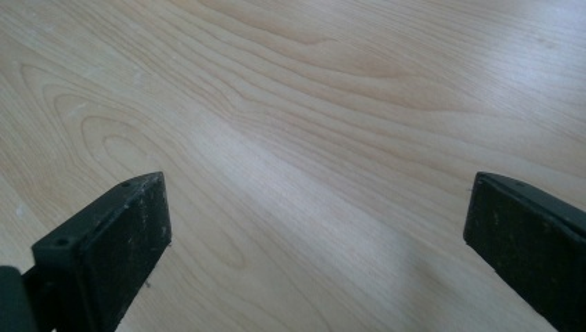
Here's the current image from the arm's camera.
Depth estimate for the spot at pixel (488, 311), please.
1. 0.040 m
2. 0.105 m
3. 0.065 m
2
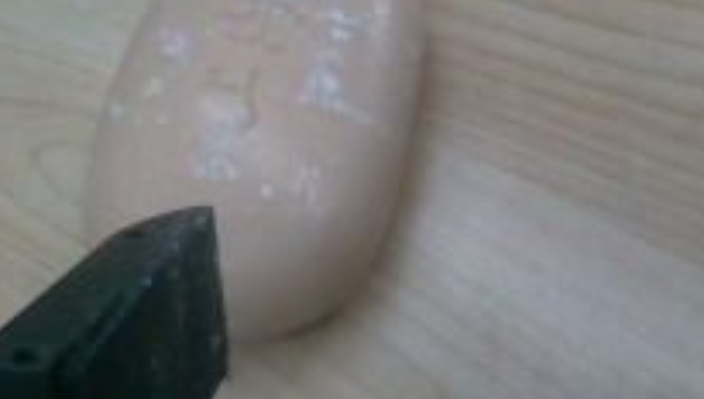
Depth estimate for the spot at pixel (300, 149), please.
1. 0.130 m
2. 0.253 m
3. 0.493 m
1
